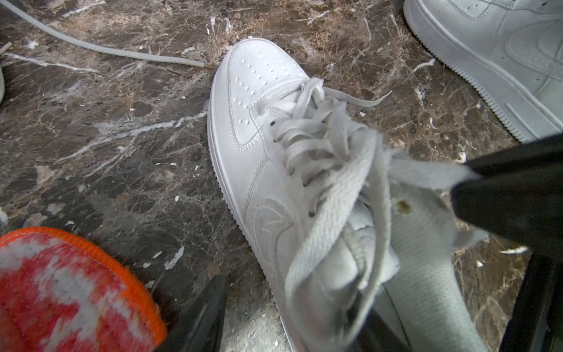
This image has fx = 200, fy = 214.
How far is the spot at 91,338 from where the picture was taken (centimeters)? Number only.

12.4

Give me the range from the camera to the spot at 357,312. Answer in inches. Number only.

2.5

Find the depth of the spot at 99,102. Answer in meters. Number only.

0.181

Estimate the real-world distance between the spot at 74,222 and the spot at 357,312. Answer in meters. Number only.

0.199

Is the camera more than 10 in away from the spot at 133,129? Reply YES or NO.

NO

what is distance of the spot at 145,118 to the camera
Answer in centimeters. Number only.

18.4

